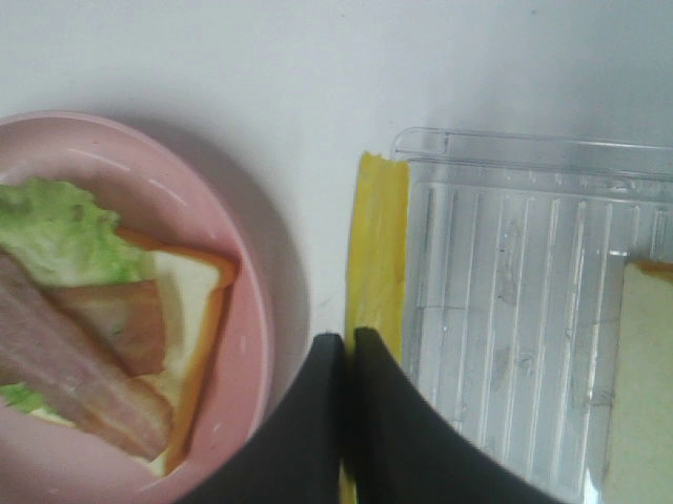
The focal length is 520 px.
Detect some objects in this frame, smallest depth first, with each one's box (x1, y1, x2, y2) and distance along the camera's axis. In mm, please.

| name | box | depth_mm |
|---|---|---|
| bread slice | [604, 262, 673, 504] | 209 |
| bacon slice | [44, 280, 165, 376] | 237 |
| clear plastic tray | [392, 129, 673, 504] | 240 |
| bread slice | [30, 228, 237, 477] | 241 |
| bacon slice | [0, 253, 172, 460] | 248 |
| green lettuce leaf | [0, 177, 143, 287] | 252 |
| green lettuce leaf | [0, 382, 55, 414] | 259 |
| pink plate | [0, 112, 272, 504] | 259 |

